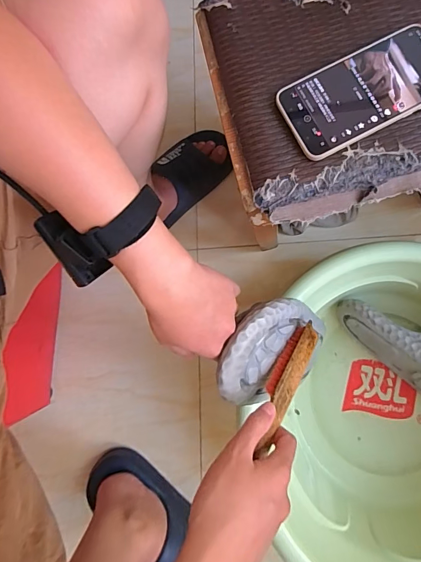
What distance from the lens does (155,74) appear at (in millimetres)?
336

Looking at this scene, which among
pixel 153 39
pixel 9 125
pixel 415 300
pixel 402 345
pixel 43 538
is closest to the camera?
pixel 9 125

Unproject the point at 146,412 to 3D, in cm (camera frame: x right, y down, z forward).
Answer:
(-10.6, 22.0, 78.4)

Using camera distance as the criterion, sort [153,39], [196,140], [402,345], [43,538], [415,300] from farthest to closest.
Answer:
[196,140], [415,300], [402,345], [43,538], [153,39]

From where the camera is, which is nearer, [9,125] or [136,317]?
[9,125]

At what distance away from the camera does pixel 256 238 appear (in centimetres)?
74.5

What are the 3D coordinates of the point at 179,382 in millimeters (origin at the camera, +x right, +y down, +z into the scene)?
(-46, 170, 774)

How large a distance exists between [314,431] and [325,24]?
64.6cm

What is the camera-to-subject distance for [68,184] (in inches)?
10.93

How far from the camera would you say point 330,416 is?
71.1 centimetres

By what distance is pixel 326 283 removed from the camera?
55.9 cm

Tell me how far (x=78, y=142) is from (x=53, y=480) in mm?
699

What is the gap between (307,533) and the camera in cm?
59.0

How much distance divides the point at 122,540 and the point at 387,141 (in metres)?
0.629

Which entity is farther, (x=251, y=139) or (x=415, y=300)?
(x=415, y=300)

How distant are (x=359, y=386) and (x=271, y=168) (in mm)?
520

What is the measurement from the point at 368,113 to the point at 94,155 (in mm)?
241

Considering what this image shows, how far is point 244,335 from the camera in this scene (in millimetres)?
403

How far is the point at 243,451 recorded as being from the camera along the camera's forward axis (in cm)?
37.0

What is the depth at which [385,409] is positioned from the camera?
0.693 m

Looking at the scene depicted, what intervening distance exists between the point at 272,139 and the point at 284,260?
1.390 ft

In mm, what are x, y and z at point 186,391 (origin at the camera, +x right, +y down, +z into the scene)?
(-33, 186, 769)

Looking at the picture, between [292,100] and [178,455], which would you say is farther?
[178,455]
